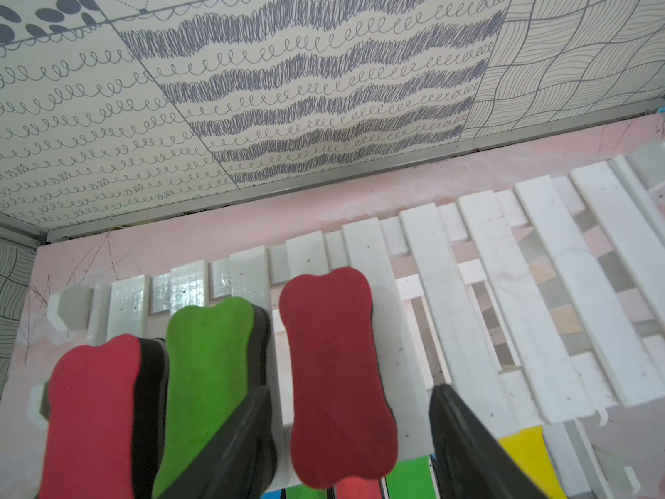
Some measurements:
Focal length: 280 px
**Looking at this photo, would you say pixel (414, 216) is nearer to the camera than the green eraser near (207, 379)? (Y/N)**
N

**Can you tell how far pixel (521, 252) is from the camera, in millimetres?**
128 mm

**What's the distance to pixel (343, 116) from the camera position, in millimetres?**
408 mm

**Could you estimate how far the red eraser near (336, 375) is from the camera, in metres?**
0.11 m

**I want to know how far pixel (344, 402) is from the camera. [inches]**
4 in

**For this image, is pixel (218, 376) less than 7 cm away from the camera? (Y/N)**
N

